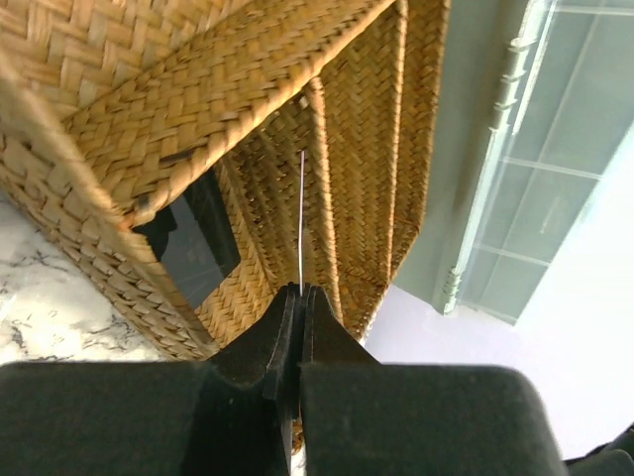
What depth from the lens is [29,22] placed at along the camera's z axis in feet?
0.356

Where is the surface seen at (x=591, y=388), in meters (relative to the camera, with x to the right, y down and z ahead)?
(0.402, 0.215, 0.568)

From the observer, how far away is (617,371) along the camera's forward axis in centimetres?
56.2

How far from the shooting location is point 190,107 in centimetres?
12.0

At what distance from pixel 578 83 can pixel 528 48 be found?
43 millimetres

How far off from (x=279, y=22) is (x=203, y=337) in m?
0.125

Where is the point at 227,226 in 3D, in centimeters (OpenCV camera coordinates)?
(-5.2, -0.9, 21.5)

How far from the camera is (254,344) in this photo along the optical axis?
0.284 feet

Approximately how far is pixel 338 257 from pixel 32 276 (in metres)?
0.262

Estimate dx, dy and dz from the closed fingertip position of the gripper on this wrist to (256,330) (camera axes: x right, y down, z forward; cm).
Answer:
(-0.9, 0.3, -5.3)

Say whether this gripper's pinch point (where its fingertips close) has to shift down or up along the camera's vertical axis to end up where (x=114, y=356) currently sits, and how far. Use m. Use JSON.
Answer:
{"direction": "down", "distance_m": 0.034}

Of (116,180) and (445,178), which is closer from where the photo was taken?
(116,180)

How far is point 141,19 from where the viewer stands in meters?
0.136

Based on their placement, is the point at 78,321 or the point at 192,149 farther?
the point at 78,321

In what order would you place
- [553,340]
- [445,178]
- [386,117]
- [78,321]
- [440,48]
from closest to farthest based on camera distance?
1. [78,321]
2. [386,117]
3. [440,48]
4. [445,178]
5. [553,340]

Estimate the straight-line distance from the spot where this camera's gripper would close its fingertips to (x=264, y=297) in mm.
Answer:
141

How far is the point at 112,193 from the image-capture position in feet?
0.311

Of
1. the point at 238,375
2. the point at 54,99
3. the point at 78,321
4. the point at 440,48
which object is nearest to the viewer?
the point at 238,375

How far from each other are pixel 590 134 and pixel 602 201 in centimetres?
6.3

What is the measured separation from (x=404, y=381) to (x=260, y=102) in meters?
0.104

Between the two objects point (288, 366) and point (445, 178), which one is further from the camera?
point (445, 178)

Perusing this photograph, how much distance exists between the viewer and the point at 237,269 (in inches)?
9.47

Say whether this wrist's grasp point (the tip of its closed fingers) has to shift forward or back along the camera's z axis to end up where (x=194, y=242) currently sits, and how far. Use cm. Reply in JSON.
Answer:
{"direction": "forward", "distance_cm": 4.7}

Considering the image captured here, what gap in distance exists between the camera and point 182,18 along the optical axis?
0.492 feet

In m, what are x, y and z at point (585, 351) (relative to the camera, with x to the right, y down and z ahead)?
(0.403, 0.165, 0.582)

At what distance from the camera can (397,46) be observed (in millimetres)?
197

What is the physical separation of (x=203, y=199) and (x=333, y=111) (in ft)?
0.357
